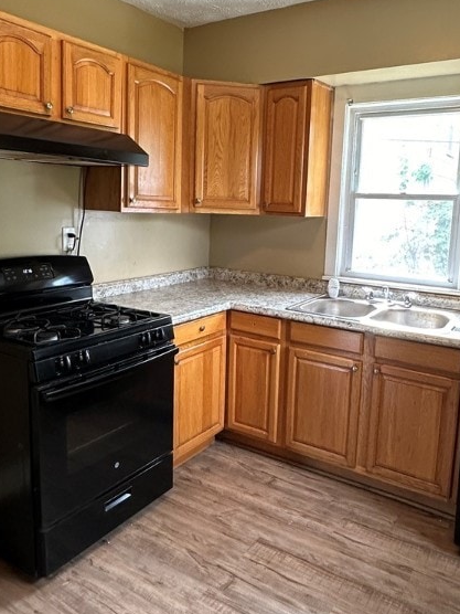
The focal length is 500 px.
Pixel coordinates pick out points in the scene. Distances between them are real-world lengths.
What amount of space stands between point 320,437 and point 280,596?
3.04 feet

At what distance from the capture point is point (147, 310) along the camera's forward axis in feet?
8.52

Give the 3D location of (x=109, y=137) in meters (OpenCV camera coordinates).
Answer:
(-0.58, -0.82, 2.35)

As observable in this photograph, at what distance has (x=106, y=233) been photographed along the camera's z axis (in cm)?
292

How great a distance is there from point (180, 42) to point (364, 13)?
4.20 ft

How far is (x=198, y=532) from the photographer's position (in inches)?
93.1

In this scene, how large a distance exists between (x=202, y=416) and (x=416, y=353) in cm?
125

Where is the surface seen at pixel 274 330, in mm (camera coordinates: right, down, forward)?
(253, 131, 2830)

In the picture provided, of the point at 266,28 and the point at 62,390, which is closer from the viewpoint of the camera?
the point at 62,390

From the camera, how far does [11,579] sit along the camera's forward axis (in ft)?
6.79

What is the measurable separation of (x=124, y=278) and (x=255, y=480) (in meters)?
1.41

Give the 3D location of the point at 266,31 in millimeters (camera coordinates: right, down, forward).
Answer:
(226, -1707, 2960)

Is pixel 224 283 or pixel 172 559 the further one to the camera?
pixel 224 283

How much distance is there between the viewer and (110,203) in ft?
8.69

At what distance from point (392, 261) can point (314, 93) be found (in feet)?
3.71

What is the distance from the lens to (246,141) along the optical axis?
3015mm

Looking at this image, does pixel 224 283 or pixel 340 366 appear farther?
pixel 224 283

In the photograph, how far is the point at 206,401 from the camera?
2931 millimetres

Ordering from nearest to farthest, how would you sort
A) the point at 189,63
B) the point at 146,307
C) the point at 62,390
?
the point at 62,390 < the point at 146,307 < the point at 189,63

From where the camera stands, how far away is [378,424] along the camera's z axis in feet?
8.44

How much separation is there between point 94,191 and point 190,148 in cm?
66

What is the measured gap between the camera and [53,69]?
217 cm

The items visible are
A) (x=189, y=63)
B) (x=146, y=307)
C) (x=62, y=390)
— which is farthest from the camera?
(x=189, y=63)
